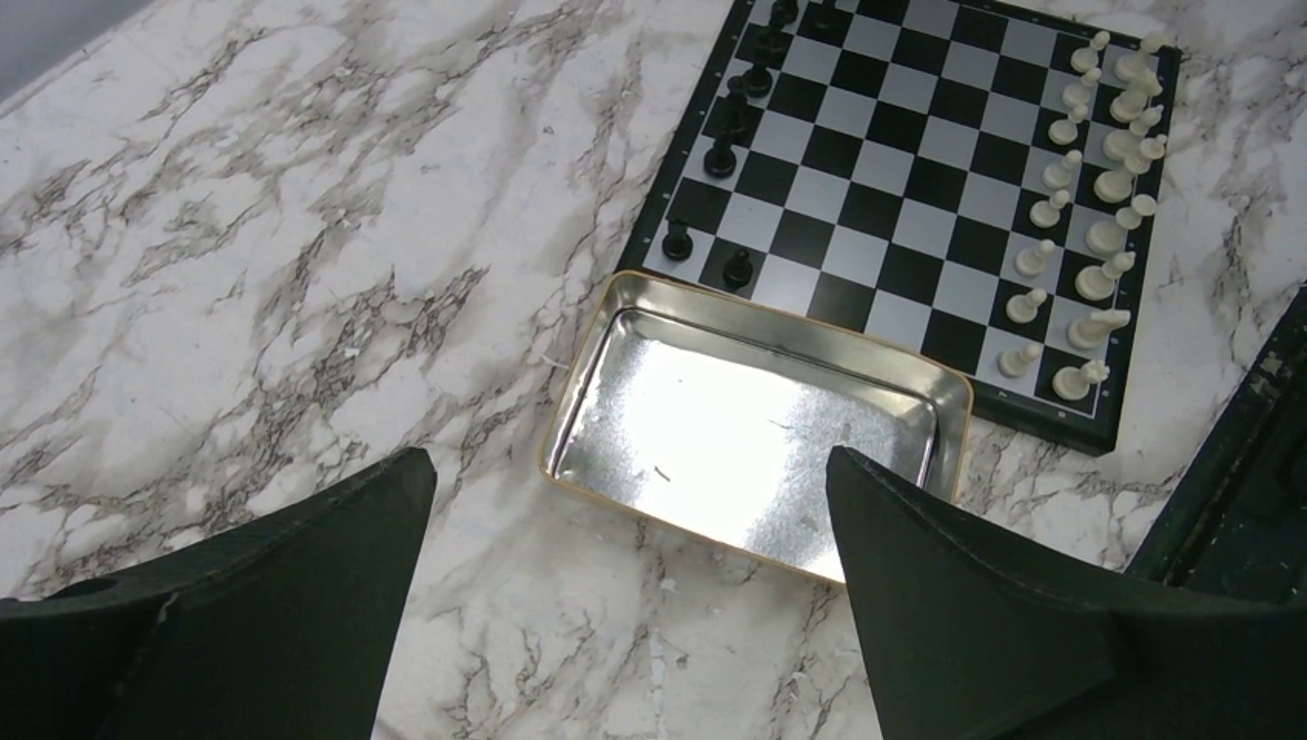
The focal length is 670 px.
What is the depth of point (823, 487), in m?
0.354
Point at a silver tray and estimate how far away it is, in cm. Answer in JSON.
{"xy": [719, 392], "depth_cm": 37.1}
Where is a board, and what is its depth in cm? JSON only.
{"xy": [882, 188], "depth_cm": 39.5}
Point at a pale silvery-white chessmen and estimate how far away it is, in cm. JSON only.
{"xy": [1104, 239], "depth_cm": 37.6}
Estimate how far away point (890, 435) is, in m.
0.363
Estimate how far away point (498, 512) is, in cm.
35.5
